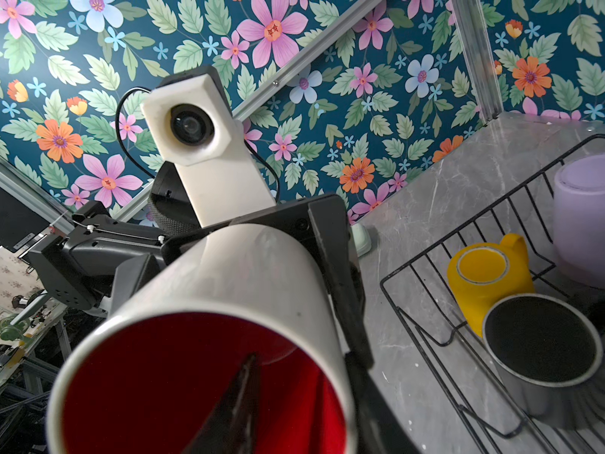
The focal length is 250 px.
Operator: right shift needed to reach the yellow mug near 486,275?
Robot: Yep.
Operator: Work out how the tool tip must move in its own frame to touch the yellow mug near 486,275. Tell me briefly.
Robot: Shift 0.210 metres right, 0.094 metres down and 0.164 metres forward.
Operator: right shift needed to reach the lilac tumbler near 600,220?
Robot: Yep.
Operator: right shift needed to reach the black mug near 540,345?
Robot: Yep.
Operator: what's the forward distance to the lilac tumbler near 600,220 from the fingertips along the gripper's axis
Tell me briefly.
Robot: Looks like 0.162 metres.
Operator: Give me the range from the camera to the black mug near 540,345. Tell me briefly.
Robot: Depth: 0.221 metres.
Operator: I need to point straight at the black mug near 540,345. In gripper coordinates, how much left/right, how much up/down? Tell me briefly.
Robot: Go 0.211 metres right and 0.105 metres down.
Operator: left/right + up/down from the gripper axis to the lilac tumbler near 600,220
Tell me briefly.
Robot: Go 0.304 metres right and 0.028 metres down.
